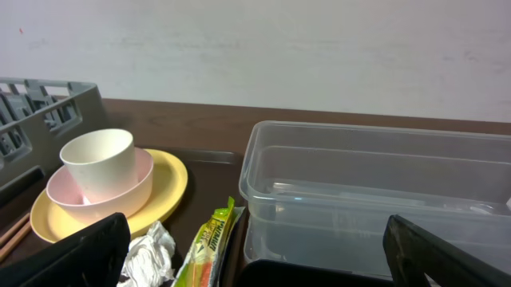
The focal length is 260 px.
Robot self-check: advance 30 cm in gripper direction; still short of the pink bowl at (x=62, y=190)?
no
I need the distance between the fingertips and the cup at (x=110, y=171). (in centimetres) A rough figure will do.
24
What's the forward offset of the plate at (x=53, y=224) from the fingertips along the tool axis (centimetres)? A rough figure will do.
16
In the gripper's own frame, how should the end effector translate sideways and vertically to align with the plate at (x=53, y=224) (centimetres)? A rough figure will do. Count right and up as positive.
-24, -14
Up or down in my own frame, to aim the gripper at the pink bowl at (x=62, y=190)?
down
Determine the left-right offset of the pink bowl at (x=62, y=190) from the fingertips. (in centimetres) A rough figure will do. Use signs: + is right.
-22
